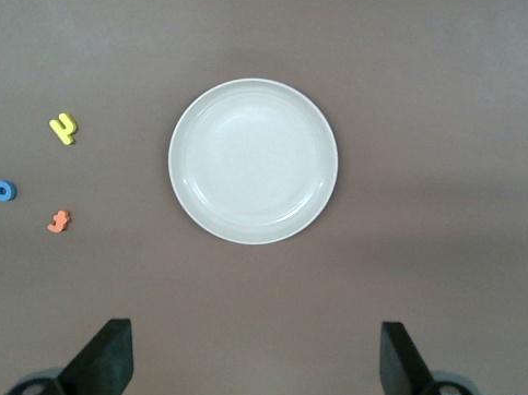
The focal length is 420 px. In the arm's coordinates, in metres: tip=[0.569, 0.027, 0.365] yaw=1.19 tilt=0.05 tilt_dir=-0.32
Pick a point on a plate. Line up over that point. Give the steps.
Plate: pixel (255, 158)
Where the gripper would land: (275, 176)
Offset right in the picture ≈ -0.024 m
Offset up in the picture ≈ 0.022 m
Picture right, in the arm's axes = (cos(yaw), sin(yaw)) = (cos(1.19), sin(1.19)) = (0.372, 0.928)
Picture up, in the arm's axes = (-sin(yaw), cos(yaw)) = (-0.928, 0.372)
Move = offset right * picture right + offset up * picture up = -0.024 * (0.372, 0.928) + 0.022 * (-0.928, 0.372) = (-0.029, -0.014) m
Goal = tip + move = (0.569, 0.027) + (-0.029, -0.014) = (0.540, 0.013) m
Length of the move = sqrt((-0.029)^2 + (-0.014)^2) = 0.032 m
Lined up to begin with (within 0.02 m)? 0.032 >= 0.02, so no
